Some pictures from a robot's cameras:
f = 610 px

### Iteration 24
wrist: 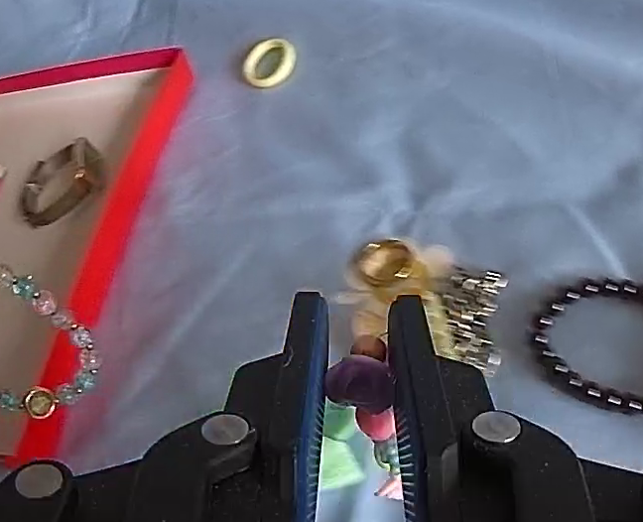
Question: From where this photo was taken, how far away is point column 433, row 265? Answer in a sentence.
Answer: The distance between the lens and point column 433, row 265 is 0.256m.

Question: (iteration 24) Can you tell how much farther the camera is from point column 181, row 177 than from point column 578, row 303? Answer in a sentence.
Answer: The distance from the camera to point column 181, row 177 minus the distance to point column 578, row 303 comes out to 0.124m.

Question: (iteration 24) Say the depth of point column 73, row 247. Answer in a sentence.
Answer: From the lens, point column 73, row 247 is about 0.329m away.


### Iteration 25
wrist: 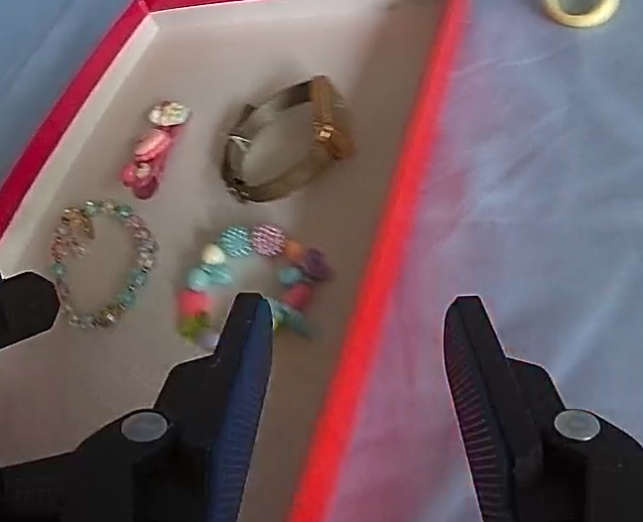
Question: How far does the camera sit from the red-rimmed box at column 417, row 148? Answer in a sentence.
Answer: Seen from the camera, the red-rimmed box at column 417, row 148 lies at a depth of 0.218m.

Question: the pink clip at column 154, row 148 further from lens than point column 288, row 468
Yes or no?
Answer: yes

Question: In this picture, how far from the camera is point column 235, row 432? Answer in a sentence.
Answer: From the lens, point column 235, row 432 is about 0.087m away.


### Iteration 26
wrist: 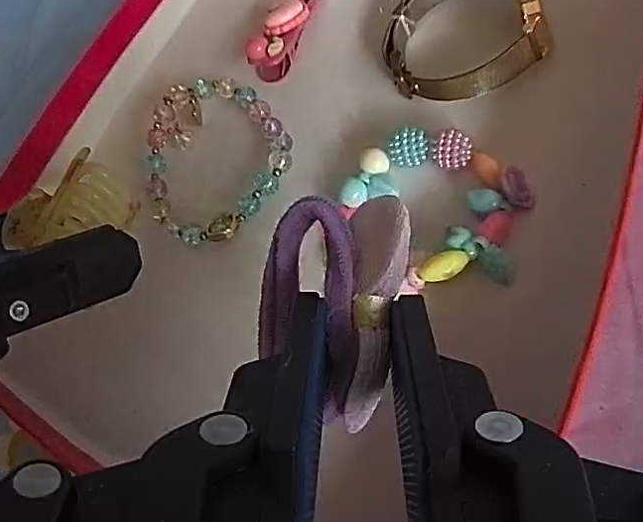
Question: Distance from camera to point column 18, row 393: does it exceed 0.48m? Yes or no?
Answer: no


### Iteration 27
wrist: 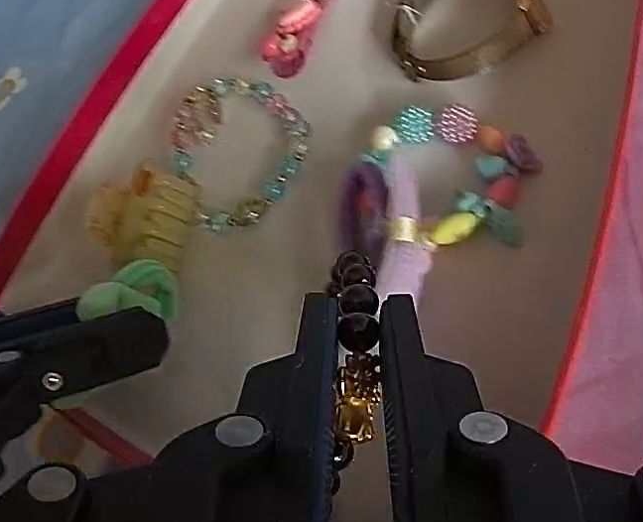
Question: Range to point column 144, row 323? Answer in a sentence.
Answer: Relative to the camera, point column 144, row 323 sits at a depth of 0.170m.

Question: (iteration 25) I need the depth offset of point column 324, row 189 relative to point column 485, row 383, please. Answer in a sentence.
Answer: Relative to the camera, point column 324, row 189 is deeper than point column 485, row 383 by 0.154m.

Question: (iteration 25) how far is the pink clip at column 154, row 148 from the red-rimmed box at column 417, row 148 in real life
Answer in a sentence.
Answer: A string stretched from the red-rimmed box at column 417, row 148 to the pink clip at column 154, row 148 would measure 0.136m.

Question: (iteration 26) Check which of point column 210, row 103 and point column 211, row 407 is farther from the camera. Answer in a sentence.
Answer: Depth comparison of point column 210, row 103 and point column 211, row 407: the farther is point column 210, row 103.

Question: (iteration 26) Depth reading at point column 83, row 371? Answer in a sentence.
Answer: The distance from the camera to point column 83, row 371 is 0.201m.

